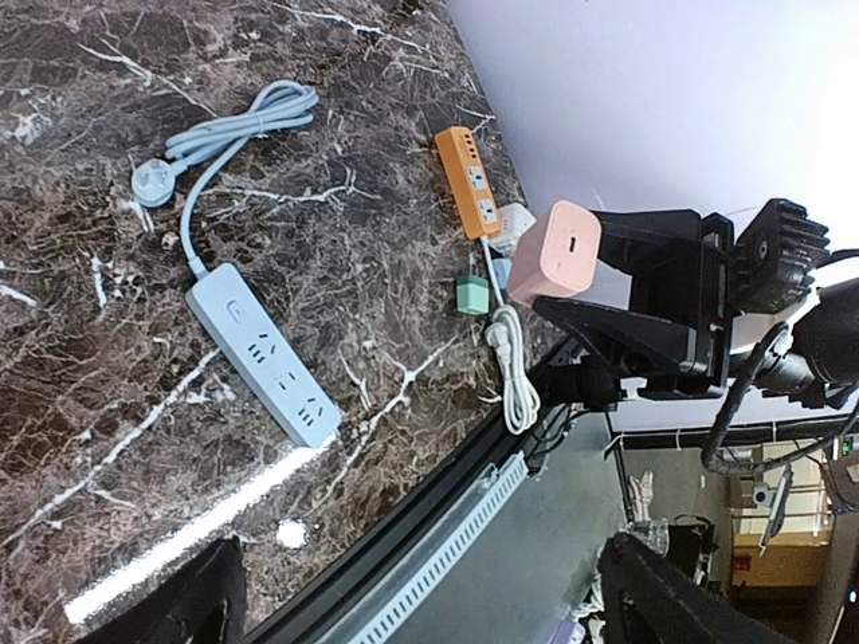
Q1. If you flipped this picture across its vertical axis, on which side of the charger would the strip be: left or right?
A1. Right.

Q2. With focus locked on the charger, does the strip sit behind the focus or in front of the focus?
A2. Behind the focus.

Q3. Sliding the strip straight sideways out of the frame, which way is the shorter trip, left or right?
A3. Left.

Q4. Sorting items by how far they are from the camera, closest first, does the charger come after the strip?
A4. No.

